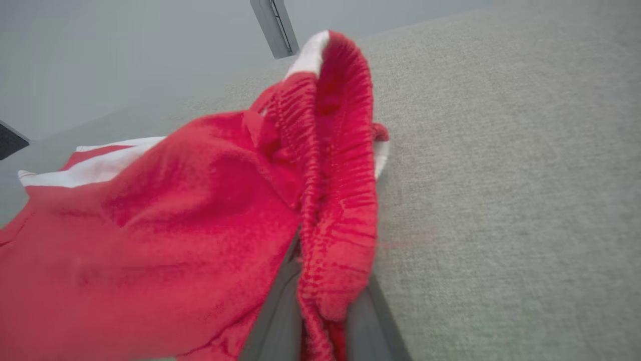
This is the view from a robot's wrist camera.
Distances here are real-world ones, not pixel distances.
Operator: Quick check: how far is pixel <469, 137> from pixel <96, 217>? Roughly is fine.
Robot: ~0.22 metres
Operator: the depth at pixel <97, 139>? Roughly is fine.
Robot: ~0.26 metres
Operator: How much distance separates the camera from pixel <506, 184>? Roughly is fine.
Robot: ~0.11 metres
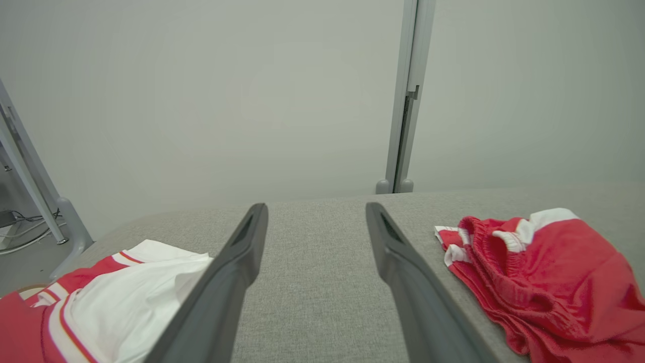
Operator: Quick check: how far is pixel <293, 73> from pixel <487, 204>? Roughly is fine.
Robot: ~0.49 metres
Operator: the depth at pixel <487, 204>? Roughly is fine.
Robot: ~0.38 metres
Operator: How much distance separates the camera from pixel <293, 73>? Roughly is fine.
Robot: ~0.59 metres
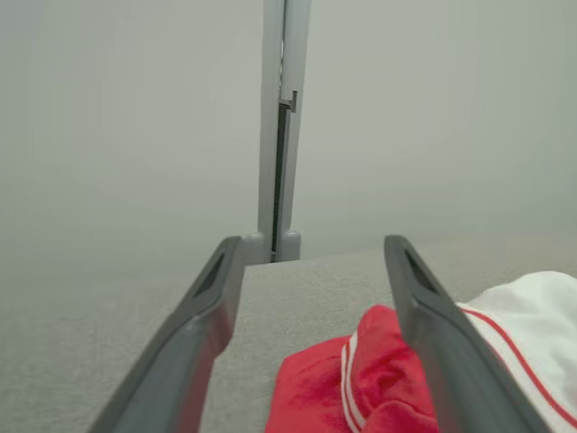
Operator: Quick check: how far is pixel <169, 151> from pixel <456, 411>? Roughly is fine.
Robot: ~0.58 metres
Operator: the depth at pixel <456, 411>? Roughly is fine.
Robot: ~0.06 metres
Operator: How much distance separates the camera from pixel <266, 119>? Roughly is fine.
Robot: ~0.60 metres
